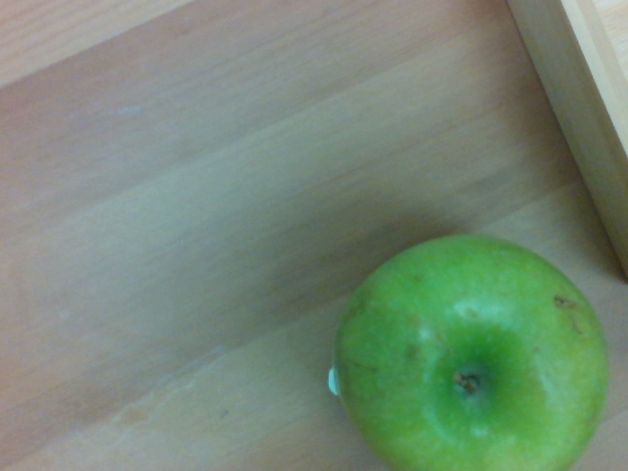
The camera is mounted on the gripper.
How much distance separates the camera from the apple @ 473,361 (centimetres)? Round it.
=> 19 cm
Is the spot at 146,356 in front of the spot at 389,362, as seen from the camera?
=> nope
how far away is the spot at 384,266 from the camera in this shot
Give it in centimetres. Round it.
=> 21 cm
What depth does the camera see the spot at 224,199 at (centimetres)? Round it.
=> 25 cm
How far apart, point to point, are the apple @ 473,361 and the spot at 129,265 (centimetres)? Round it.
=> 11 cm
